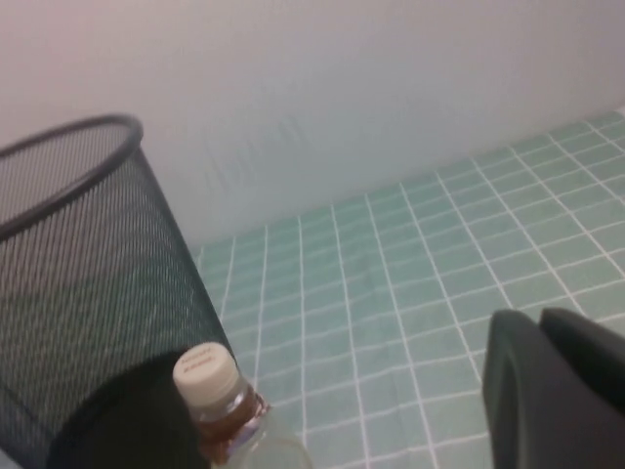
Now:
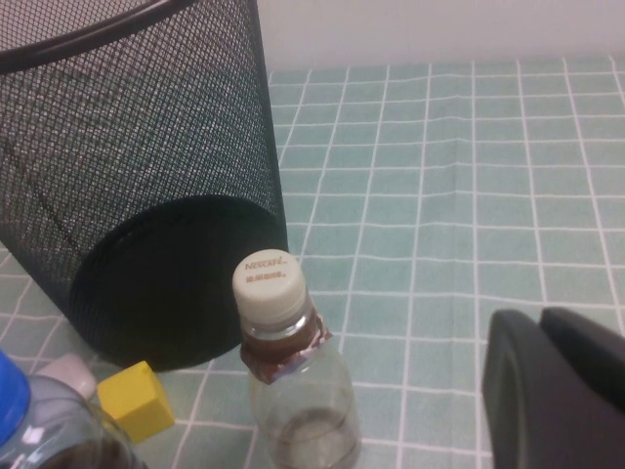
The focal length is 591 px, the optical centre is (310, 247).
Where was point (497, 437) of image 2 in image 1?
on the gripper
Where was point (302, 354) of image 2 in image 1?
[247, 426]
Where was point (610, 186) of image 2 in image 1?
[497, 250]
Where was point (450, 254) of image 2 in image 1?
[382, 339]
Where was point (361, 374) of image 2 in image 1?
[328, 461]
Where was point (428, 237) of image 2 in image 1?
[360, 332]
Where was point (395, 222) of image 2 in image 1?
[330, 328]
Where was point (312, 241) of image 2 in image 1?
[263, 365]
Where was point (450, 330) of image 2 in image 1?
[396, 399]
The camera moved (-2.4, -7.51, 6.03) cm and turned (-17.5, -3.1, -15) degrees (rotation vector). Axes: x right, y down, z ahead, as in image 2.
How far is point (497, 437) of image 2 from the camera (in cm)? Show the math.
In image 1: it moves with the camera, so can't triangulate
Estimated depth ≈ 11.1 cm
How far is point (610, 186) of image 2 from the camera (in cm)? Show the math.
In image 1: (497, 250)
Lens distortion: small
Without the rotation = (497, 250) rotated by (17.5, 3.1, 15) degrees = (556, 121)
Parallax in y = 121 - 186 = -65 px
Pixels from centre = 121 - 247 = -126 px
Depth = (focal length * move down - pixels from centre * move ahead) / parallax = (591 * (-7.51) - (-126) * 6.03) / (-65) = (-4438.41 - (-759.78)) / (-65) = -3678.63 / (-65) = 56.6 cm
